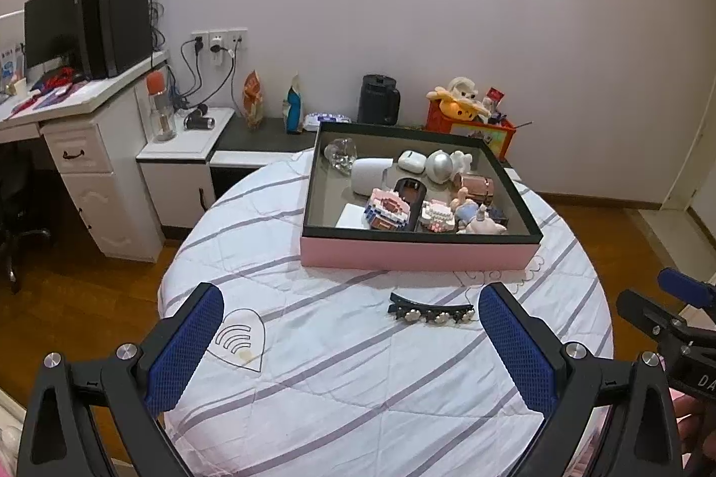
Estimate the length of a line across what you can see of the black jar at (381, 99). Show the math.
Physical span ≈ 15.4 cm
Edge pixels: (359, 97), (400, 102)
Apparent span = √((400 − 359)² + (102 − 97)²) = 41 px
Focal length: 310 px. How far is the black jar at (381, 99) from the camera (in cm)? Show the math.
Depth = focal length × physical span / apparent span = 310 × 15.4 / 41 = 116.4 cm
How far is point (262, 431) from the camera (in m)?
0.19
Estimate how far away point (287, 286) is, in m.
0.30
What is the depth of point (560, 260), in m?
0.35
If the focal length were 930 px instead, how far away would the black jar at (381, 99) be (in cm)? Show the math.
Depth = focal length × physical span / apparent span = 930 × 15.4 / 41 = 349.3 cm
